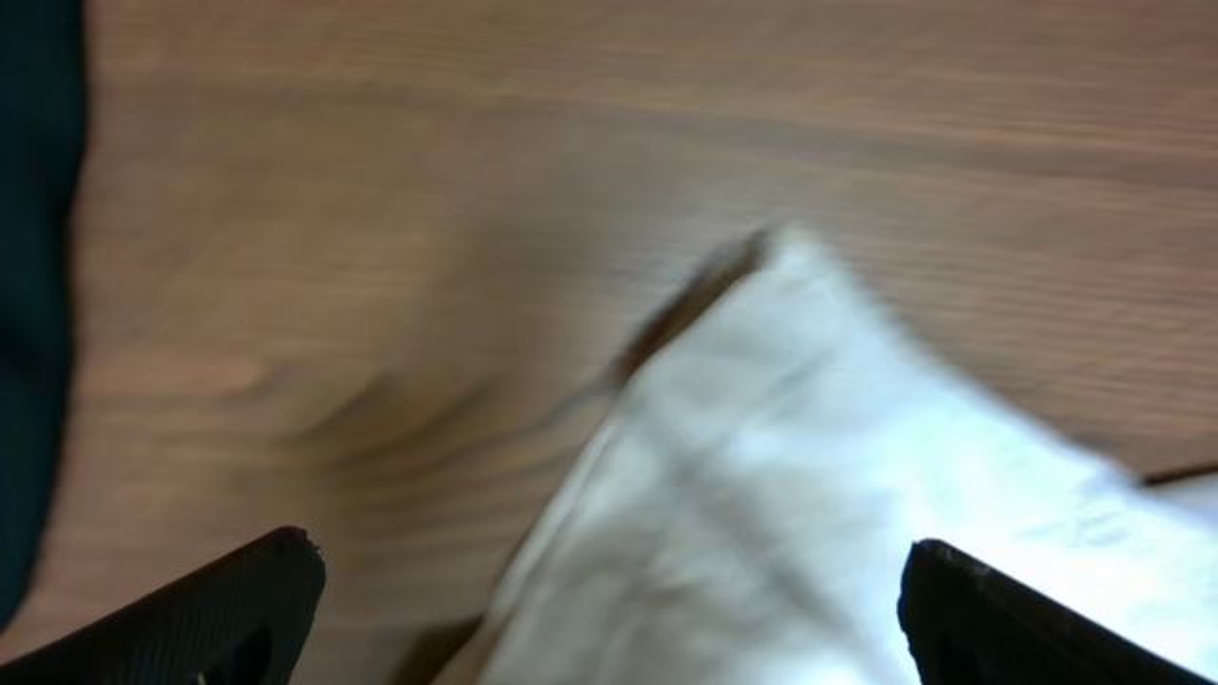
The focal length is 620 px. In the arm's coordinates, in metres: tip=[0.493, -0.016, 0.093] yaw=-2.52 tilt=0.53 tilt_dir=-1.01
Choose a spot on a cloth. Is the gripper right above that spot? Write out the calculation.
Cloth: pixel (796, 450)
Spot straight below the gripper: (595, 475)
Error right in the image ~ 0.063 m
Error up in the image ~ 0.008 m
Image right, in the arm's axes = (cos(yaw), sin(yaw)) = (cos(-2.52), sin(-2.52)) = (-0.813, -0.582)
Image up, in the arm's axes = (-sin(yaw), cos(yaw)) = (0.582, -0.813)
Move = error right * image right + error up * image up = 0.063 * (-0.813, -0.582) + 0.008 * (0.582, -0.813) = (-0.047, -0.043) m
Target = tip + move = (0.493, -0.016) + (-0.047, -0.043) = (0.446, -0.059) m
Distance to move = sqrt((-0.047)**2 + (-0.043)**2) = 0.064 m
Lined up (within 0.02 m)? 0.064 >= 0.02, so no
